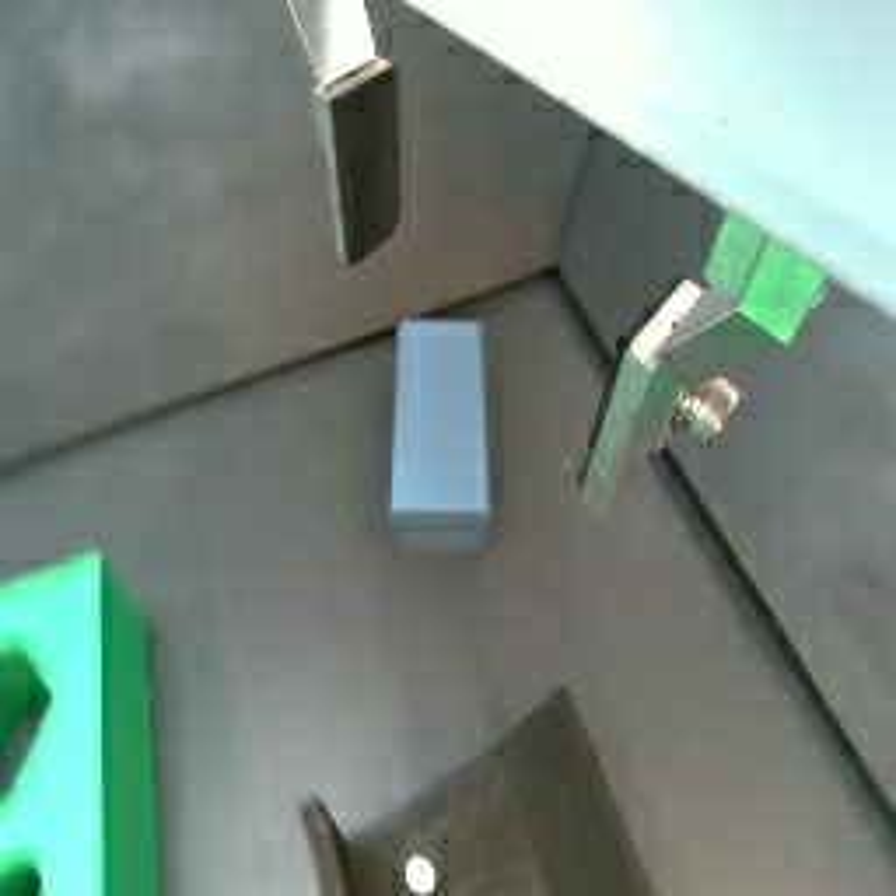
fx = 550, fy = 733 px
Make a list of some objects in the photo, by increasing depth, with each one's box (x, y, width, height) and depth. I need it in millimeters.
1. green plastic block: [704, 214, 122, 132]; 88 mm
2. green plastic block: [0, 553, 158, 343]; 190 mm
3. blue rectangular block: [388, 322, 102, 231]; 273 mm

